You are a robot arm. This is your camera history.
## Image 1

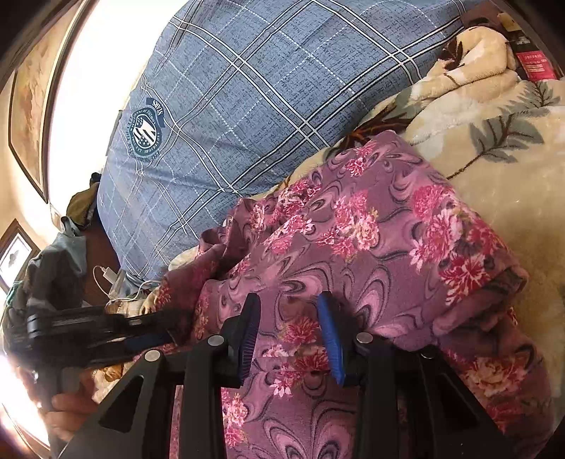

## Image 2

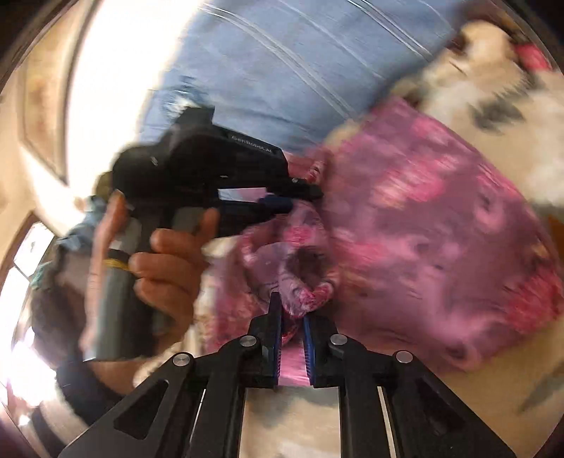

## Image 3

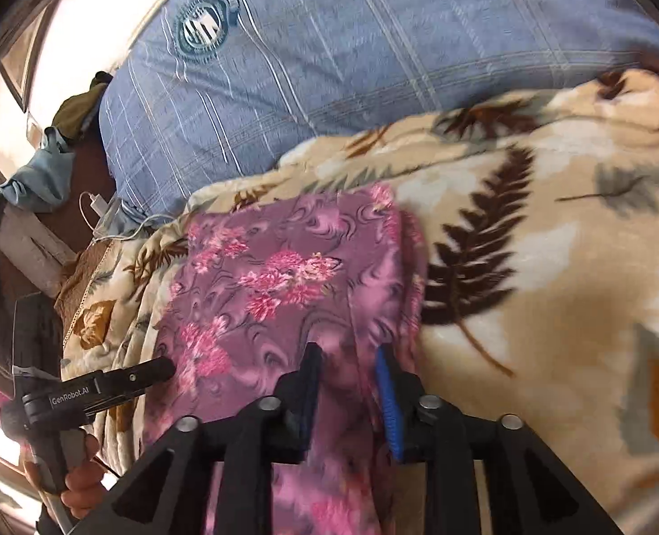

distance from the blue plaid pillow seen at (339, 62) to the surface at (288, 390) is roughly 0.318 m
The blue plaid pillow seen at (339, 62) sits 0.247 m from the camera.
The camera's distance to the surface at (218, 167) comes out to 0.393 m.
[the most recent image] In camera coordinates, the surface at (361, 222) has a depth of 0.172 m.
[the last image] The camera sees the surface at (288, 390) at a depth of 0.089 m.
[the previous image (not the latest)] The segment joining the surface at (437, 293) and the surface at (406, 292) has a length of 0.019 m.
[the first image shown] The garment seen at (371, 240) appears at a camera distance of 0.110 m.
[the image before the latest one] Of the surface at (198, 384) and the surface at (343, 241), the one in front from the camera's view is the surface at (198, 384).
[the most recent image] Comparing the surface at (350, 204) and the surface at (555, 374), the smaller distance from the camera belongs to the surface at (555, 374).
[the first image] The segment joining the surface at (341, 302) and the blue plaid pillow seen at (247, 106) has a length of 0.277 m.
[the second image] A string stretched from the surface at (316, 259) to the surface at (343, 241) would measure 0.030 m.
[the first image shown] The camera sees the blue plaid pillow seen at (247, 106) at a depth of 0.257 m.
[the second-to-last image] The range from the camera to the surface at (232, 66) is 0.290 m.
